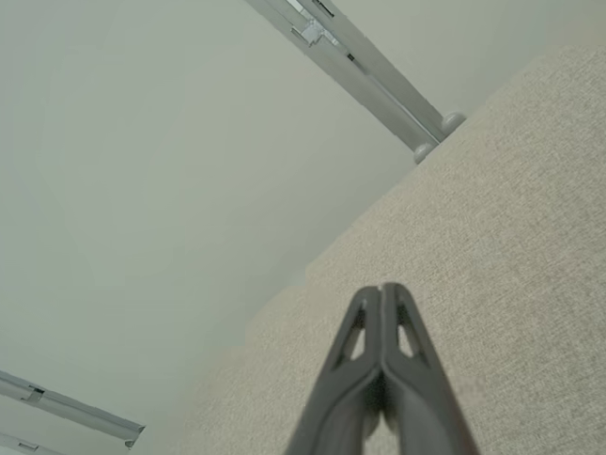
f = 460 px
Question: What distance is the spot at pixel (x=128, y=0) from the camera at in millimeters?
Answer: roughly 633 millimeters

Question: Which one's further back, the spot at pixel (x=411, y=87) or the spot at pixel (x=591, y=190)?
Answer: the spot at pixel (x=411, y=87)

Question: If you stretched a string from the spot at pixel (x=329, y=99) straight to the spot at pixel (x=128, y=0), how long would it be in millimeters?
Answer: roughly 283 millimeters

Question: How far back from the lens is the spot at pixel (x=476, y=312) in millimeters?
Answer: roughly 232 millimeters

Question: Please tell me the depth of the spot at pixel (x=329, y=99) as seen from the camera. (in millimeters)
Answer: roughly 692 millimeters

Question: What is the depth value of the spot at pixel (x=306, y=203) in millimeters?
Answer: roughly 779 millimeters

Question: The spot at pixel (x=591, y=190) is how far from the spot at pixel (x=306, y=203) in millimeters?
Answer: roughly 582 millimeters

